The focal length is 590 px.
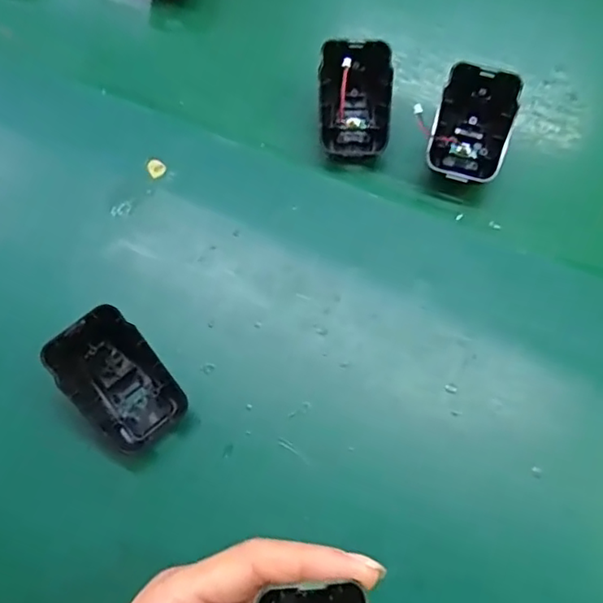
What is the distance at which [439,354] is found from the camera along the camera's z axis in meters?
0.320

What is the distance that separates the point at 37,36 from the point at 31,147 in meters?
0.106

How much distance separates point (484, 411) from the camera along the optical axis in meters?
0.308

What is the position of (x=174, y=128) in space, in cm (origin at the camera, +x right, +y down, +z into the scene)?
(-8.3, -11.2, 38.5)

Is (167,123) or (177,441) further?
(167,123)

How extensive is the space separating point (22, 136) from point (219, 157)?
0.424 feet

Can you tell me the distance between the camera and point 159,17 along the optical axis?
0.438 metres

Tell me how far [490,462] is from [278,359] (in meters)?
0.121

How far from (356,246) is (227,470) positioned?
0.480 ft

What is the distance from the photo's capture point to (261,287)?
1.115 feet

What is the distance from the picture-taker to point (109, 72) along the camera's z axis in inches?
16.08

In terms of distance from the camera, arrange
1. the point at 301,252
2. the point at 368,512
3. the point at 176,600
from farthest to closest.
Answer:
the point at 301,252, the point at 368,512, the point at 176,600

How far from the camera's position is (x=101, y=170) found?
1.213ft

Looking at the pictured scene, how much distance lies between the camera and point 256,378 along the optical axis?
318mm

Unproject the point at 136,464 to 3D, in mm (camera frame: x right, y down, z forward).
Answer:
(-86, 84, 306)

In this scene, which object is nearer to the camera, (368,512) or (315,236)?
(368,512)

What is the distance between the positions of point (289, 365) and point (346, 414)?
0.040 meters

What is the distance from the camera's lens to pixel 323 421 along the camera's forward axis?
309mm

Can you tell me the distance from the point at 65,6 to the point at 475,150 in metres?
0.329

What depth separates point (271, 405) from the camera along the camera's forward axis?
0.312m

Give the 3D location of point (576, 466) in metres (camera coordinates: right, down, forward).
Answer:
(0.139, 0.084, 0.299)

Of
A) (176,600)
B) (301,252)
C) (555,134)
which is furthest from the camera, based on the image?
(555,134)

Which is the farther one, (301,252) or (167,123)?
(167,123)
